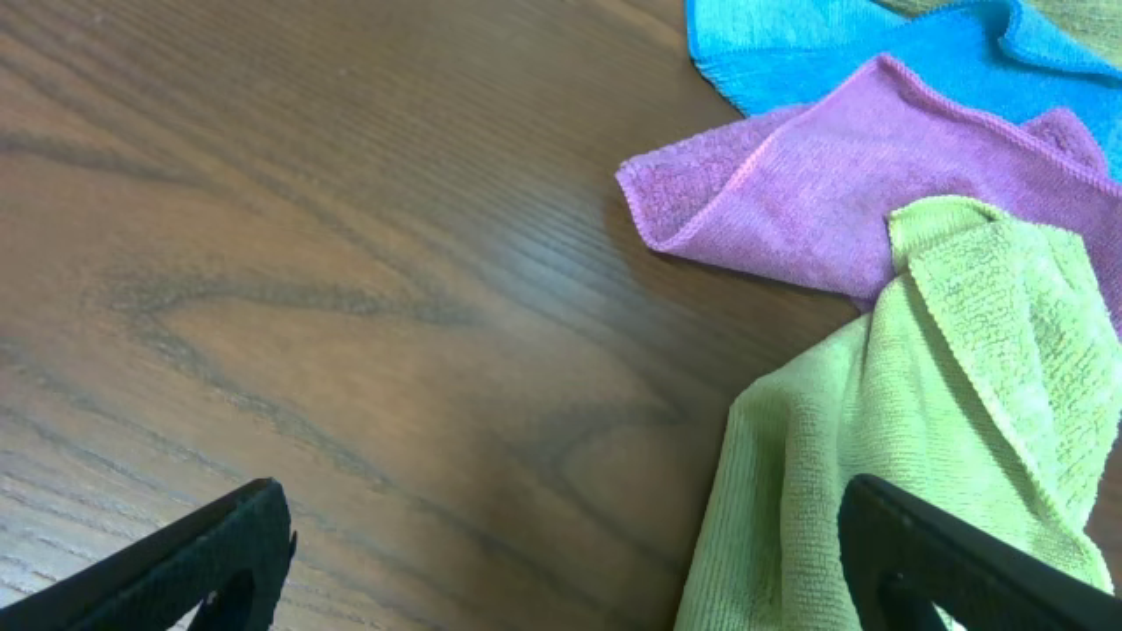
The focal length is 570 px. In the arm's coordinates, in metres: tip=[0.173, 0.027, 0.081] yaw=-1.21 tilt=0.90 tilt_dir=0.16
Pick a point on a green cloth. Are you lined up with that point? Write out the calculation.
Green cloth: at (952, 400)
Going straight down, the gripper lands at: (484, 550)
Error right in the picture ≈ 0.152 m
Error up in the picture ≈ 0.048 m
Picture right, in the arm's axes = (cos(yaw), sin(yaw)) = (cos(-1.21), sin(-1.21)) = (0.353, -0.936)
Picture up, in the arm's axes = (-sin(yaw), cos(yaw)) = (0.936, 0.353)
Move = error right × picture right + error up × picture up = 0.152 × (0.353, -0.936) + 0.048 × (0.936, 0.353) = (0.099, -0.125) m
Target = tip + move = (0.173, 0.027) + (0.099, -0.125) = (0.272, -0.098) m
Length of the move = √(0.099² + (-0.125)²) = 0.159 m
Lined up (within 0.02 m)? 0.159 ≥ 0.02, so no
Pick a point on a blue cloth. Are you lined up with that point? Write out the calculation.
Blue cloth: at (777, 49)
Going straight down, the gripper lands at: (484, 550)
Error right in the picture ≈ 0.136 m
Error up in the picture ≈ 0.242 m
Picture right, in the arm's axes = (cos(yaw), sin(yaw)) = (cos(-1.21), sin(-1.21)) = (0.353, -0.936)
Picture up, in the arm's axes = (-sin(yaw), cos(yaw)) = (0.936, 0.353)
Move = error right × picture right + error up × picture up = 0.136 × (0.353, -0.936) + 0.242 × (0.936, 0.353) = (0.275, -0.042) m
Target = tip + move = (0.173, 0.027) + (0.275, -0.042) = (0.448, -0.015) m
Length of the move = √(0.275² + (-0.042)²) = 0.278 m
Lined up (within 0.02 m)? 0.278 ≥ 0.02, so no
